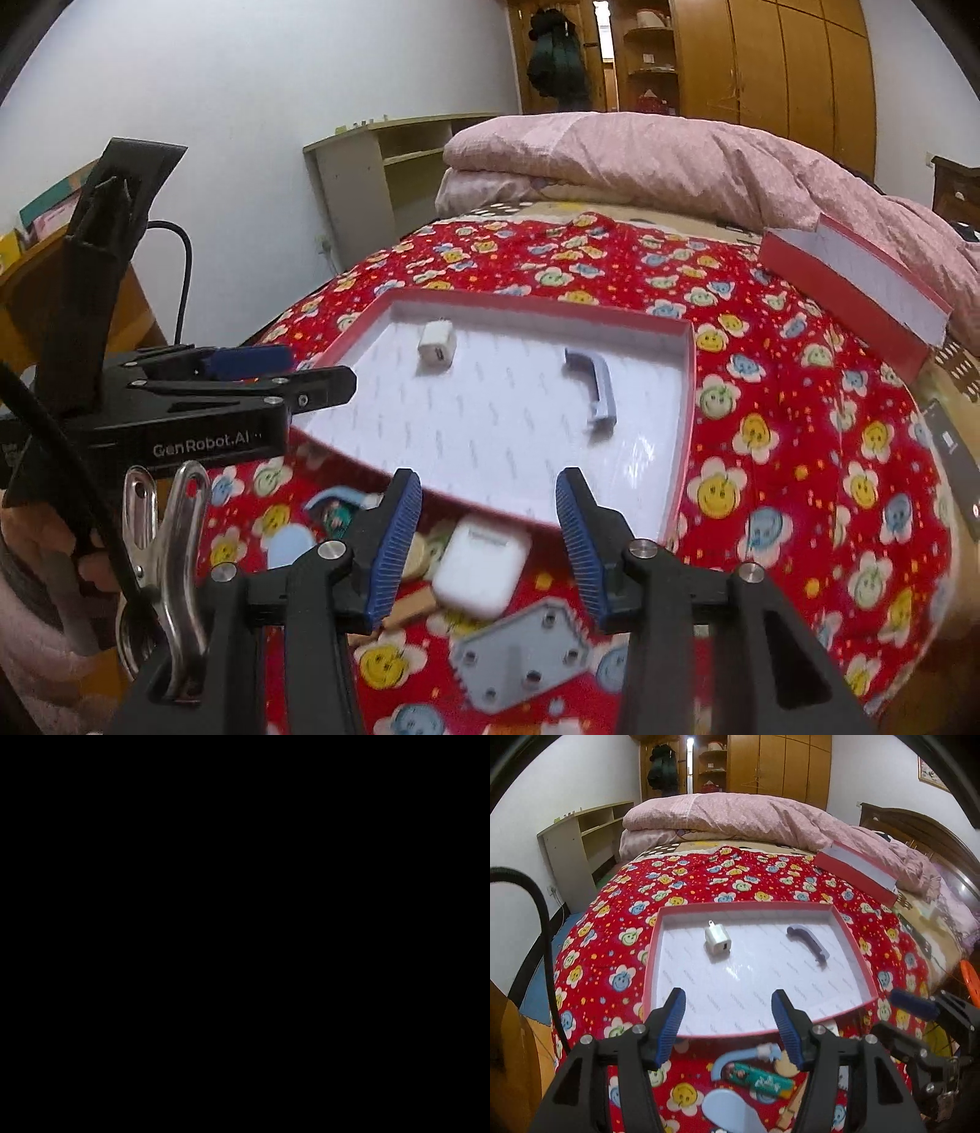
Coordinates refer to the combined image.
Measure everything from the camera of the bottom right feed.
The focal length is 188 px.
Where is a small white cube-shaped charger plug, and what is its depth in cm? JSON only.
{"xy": [717, 942], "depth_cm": 22.7}
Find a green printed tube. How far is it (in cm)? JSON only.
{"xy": [759, 1078], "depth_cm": 15.1}
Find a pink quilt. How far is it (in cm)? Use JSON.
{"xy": [735, 815], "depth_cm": 64.7}
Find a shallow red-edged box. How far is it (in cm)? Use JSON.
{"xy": [651, 949], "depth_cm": 21.0}
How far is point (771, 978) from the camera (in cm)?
22.9
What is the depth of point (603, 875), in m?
1.65
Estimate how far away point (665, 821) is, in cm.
62.0
